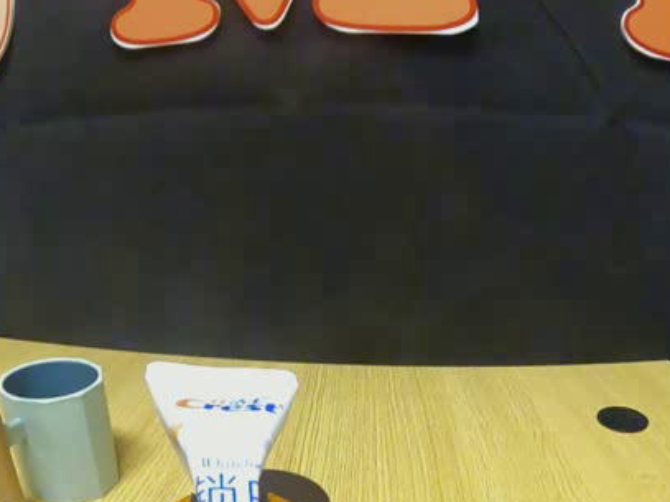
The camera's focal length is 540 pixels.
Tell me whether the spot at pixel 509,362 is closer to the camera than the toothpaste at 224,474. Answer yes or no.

no

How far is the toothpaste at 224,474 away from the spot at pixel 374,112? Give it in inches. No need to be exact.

I'd say 15 in.

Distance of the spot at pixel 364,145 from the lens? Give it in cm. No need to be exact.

Depth: 47 cm.

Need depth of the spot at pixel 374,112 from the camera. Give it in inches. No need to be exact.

18 in, roughly.

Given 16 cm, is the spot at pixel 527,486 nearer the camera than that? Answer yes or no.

no

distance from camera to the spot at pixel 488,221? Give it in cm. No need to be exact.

Estimated at 48 cm.

